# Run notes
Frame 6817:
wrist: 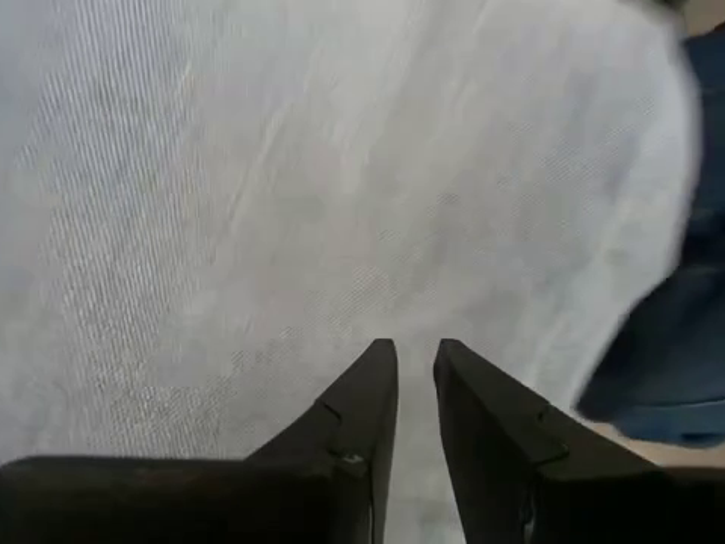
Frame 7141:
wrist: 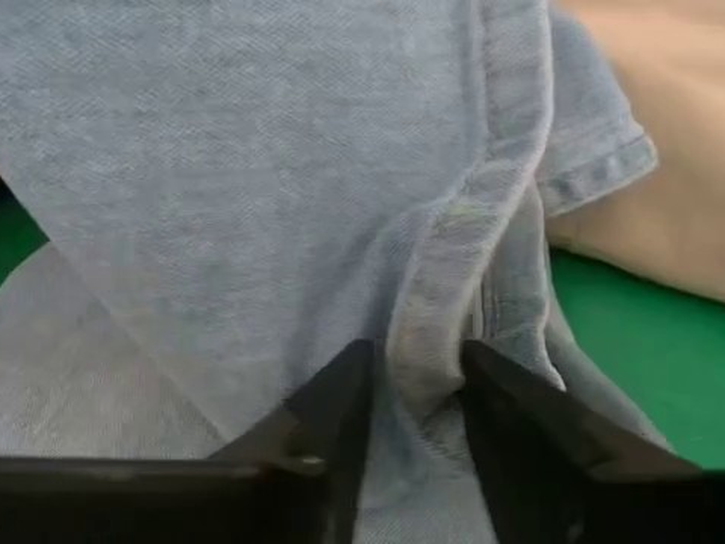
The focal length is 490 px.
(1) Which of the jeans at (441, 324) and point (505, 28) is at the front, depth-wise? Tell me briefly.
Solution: Closer: the jeans at (441, 324)
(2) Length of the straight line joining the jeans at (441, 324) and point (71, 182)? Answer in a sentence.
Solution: That's roughly 8.9 cm.
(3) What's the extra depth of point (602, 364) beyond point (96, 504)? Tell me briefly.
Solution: Roughly 12.4 cm.
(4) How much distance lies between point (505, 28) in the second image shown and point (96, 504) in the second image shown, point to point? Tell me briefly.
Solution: Roughly 13.5 cm in a straight line.
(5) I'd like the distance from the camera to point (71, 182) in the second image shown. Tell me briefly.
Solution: Around 11.0 cm.
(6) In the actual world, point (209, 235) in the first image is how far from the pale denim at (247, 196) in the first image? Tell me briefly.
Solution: approx 1.6 cm
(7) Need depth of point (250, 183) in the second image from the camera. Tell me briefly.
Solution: Roughly 12.0 cm.
